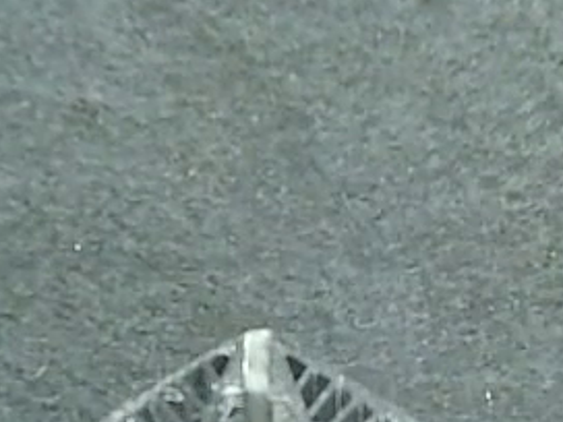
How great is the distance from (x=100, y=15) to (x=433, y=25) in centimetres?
4.5

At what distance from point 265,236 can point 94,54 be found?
0.112 ft

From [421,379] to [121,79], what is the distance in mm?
58

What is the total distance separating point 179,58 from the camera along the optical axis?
0.428 ft

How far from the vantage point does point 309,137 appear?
0.424 ft

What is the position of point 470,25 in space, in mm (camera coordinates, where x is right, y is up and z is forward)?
(26, 25, 128)

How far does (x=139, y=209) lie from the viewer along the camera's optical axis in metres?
0.130

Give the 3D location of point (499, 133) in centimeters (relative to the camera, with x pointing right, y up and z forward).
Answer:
(3.0, 1.1, 12.7)

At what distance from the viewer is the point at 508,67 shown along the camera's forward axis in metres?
0.127

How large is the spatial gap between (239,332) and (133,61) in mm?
40

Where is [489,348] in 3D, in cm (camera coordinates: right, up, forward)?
(2.9, -1.9, 12.7)

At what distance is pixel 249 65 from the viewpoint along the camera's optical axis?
130mm

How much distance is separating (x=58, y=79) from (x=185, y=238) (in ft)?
0.091

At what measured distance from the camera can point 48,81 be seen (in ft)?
0.431

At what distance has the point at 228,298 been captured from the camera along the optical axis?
0.129 m

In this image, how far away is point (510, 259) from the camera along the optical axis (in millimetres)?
127

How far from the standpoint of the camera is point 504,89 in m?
0.127

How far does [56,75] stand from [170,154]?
0.74 inches
